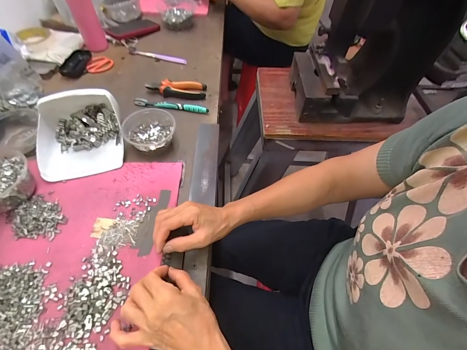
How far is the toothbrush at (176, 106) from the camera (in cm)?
59.5
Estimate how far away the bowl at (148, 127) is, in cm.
51.3
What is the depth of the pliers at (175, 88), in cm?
62.6
